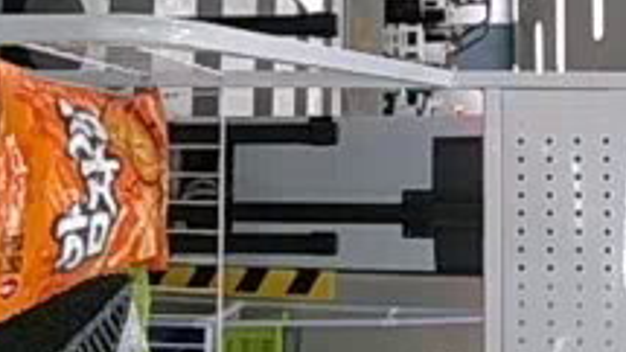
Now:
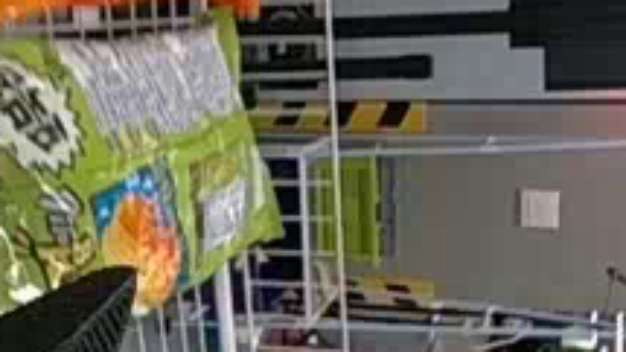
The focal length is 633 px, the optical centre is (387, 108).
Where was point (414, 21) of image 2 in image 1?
[319, 209]
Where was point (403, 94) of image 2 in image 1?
[313, 264]
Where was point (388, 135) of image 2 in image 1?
[297, 302]
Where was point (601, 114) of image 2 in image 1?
hidden
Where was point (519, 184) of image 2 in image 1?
out of view
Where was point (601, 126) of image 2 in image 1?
hidden
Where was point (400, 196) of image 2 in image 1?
out of view
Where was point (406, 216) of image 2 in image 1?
out of view
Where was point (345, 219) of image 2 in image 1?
out of view
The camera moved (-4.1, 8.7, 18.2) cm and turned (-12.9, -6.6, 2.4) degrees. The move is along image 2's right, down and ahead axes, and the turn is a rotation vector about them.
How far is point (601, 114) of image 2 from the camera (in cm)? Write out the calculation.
Same point in image 1: hidden, so can't triangulate
Depth ≈ 204.4 cm
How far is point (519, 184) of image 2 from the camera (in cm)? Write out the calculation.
Same point in image 1: out of view, so can't triangulate
Depth ≈ 209.9 cm
